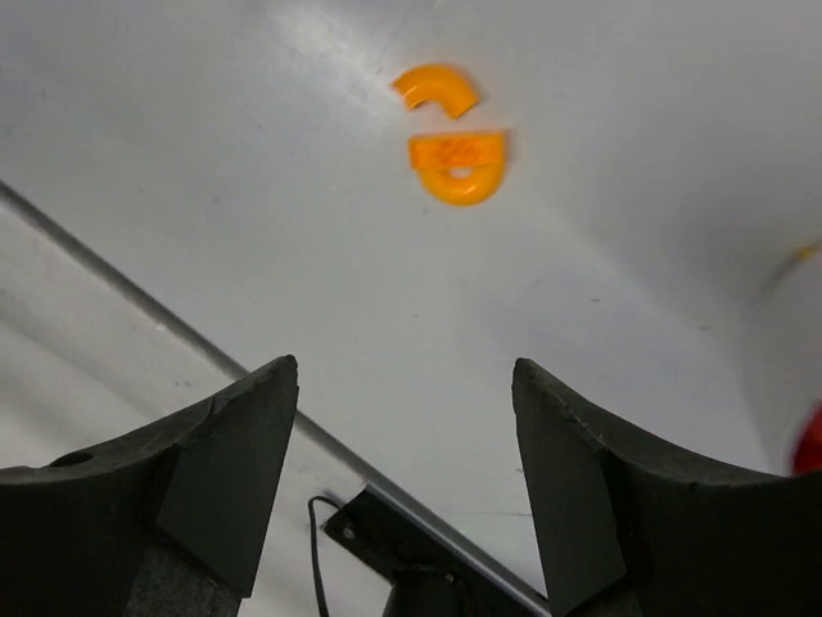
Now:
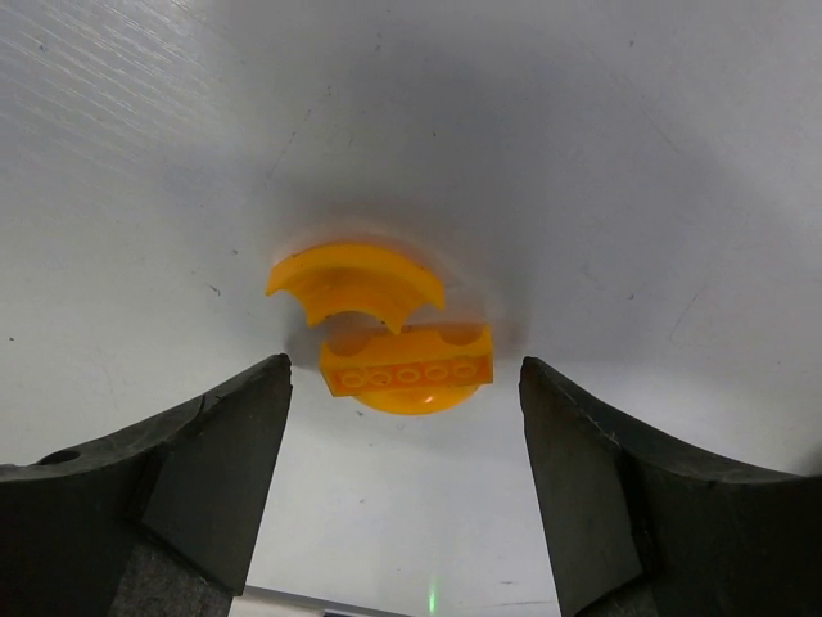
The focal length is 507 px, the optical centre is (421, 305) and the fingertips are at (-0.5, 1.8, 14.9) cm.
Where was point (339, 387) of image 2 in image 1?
[413, 161]
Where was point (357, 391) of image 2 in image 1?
[423, 166]
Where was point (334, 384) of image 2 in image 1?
[410, 158]
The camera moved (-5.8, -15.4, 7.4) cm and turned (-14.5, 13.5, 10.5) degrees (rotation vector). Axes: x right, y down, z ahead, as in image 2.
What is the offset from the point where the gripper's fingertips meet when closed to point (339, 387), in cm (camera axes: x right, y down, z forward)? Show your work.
In image 1: (413, 161)
Lens distortion: small
With the camera's turn undone = (413, 161) rotated by (14.5, -13.5, -10.5) degrees = (239, 15)
Disparity in y = 15 - 387 = -372 px
Pixels from centre = 15 - 305 = -290 px
Depth = (focal length × move down - pixels from centre × move ahead) / disparity = (507 × (-15.4) - (-290) × 7.4) / (-372) = (-7807.8 - (-2146)) / (-372) = -5661.8 / (-372) = 15.2 cm
Right of the camera = (x - centre x) × depth / focal length = (339 - 421) × 15.2 / 507 = -2.5 cm
Down from the camera = (y - centre y) × depth / focal length = (387 - 305) × 15.2 / 507 = 2.5 cm
From the fingertips = (right, down, depth) - fingertips = (-2.5, 2.5, 15.2) - (-0.5, 1.8, 14.9) = (-2.0, 0.7, 0.3) cm
Would closing now pinch that exact spot? yes
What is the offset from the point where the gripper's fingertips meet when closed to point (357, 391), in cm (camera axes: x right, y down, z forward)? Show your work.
In image 1: (423, 166)
Lens distortion: small
With the camera's turn undone = (423, 166) rotated by (14.5, -13.5, -10.5) degrees = (252, 21)
Disparity in y = 21 - 391 = -370 px
Pixels from centre = 21 - 305 = -284 px
Depth = (focal length × move down - pixels from centre × move ahead) / disparity = (507 × (-15.4) - (-284) × 7.4) / (-370) = (-7807.8 - (-2101.6)) / (-370) = -5706.2 / (-370) = 15.4 cm
Right of the camera = (x - centre x) × depth / focal length = (357 - 421) × 15.4 / 507 = -1.9 cm
Down from the camera = (y - centre y) × depth / focal length = (391 - 305) × 15.4 / 507 = 2.6 cm
From the fingertips = (right, down, depth) - fingertips = (-1.9, 2.6, 15.4) - (-0.5, 1.8, 14.9) = (-1.4, 0.8, 0.5) cm
Would closing now pinch that exact spot? yes
